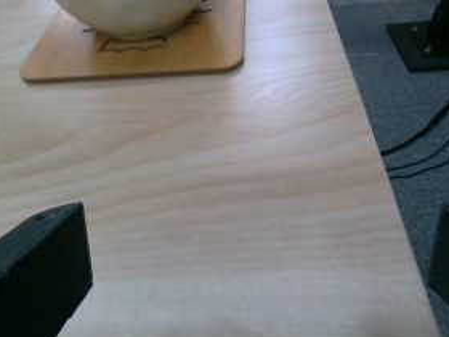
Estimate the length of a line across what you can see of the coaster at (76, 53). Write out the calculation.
True size ≈ 14.0 cm
Edges: (36, 45), (244, 35)
Size in pixels = √((244 − 36)² + (45 − 35)²) = 208 px
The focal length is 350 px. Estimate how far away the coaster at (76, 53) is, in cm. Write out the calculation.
Depth = focal length × true size ÷ size in pixels = 350 × 14.0 ÷ 208 = 23.6 cm
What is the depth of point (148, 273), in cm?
13.2
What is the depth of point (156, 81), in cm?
20.3
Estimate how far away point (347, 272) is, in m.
0.125
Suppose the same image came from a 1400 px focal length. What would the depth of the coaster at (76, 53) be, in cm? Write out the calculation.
Depth = focal length × true size ÷ size in pixels = 1400 × 14.0 ÷ 208 = 94.2 cm
